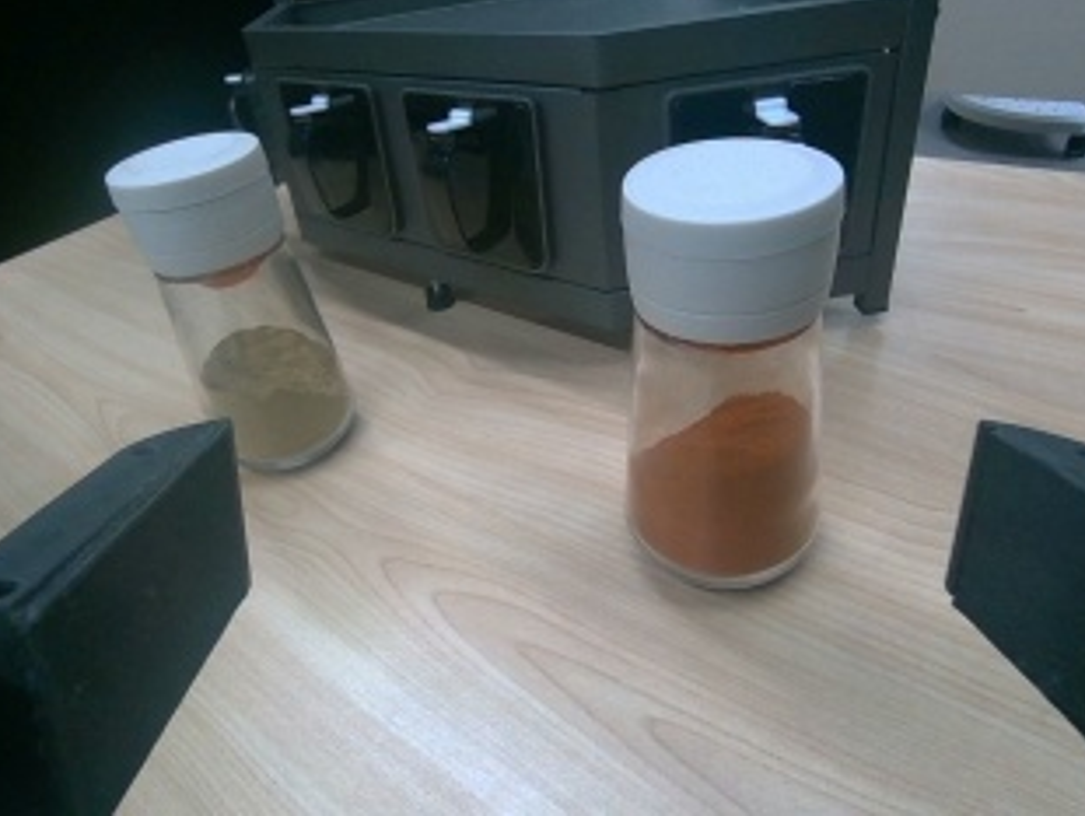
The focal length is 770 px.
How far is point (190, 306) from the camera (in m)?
0.31
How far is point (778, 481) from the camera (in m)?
0.24
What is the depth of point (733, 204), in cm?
19.4
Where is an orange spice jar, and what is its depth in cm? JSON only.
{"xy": [733, 201], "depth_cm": 19.5}
